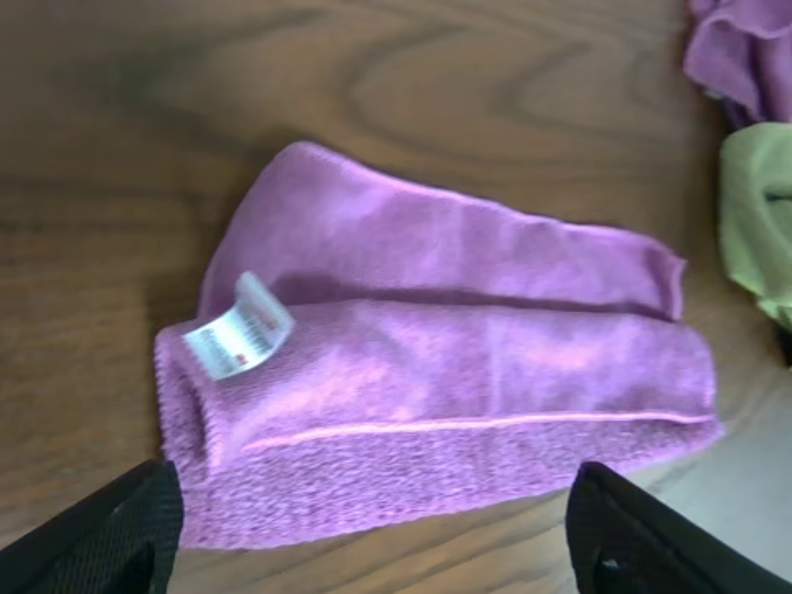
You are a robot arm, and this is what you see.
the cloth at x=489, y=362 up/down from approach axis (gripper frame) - 6.3cm down
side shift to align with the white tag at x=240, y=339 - 4.1cm left
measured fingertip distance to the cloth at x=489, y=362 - 16.2cm
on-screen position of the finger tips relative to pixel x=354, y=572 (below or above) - above
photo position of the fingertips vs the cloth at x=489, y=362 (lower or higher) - lower
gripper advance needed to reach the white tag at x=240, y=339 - 7.8cm
